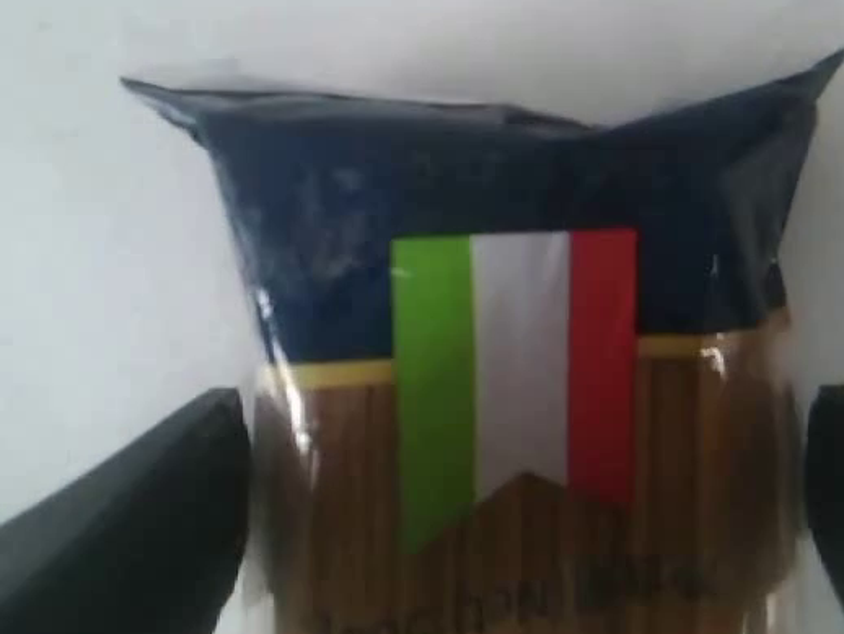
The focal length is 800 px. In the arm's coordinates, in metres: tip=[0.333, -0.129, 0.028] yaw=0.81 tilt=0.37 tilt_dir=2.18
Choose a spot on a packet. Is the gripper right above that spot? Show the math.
Packet: at (522, 367)
Going straight down, the gripper lands at: (532, 442)
Offset right in the image ≈ -0.004 m
Offset up in the image ≈ 0.016 m
Image right, in the arm's axes = (cos(yaw), sin(yaw)) = (cos(0.81), sin(0.81)) = (0.689, 0.724)
Image up, in the arm's axes = (-sin(yaw), cos(yaw)) = (-0.724, 0.689)
Move = offset right × image right + offset up × image up = -0.004 × (0.689, 0.724) + 0.016 × (-0.724, 0.689) = (-0.014, 0.008) m
Goal = tip + move = (0.333, -0.129) + (-0.014, 0.008) = (0.319, -0.121) m
Length of the move = √((-0.014)² + 0.008²) = 0.016 m
Lined up (within 0.02 m)? 0.016 < 0.02, so yes
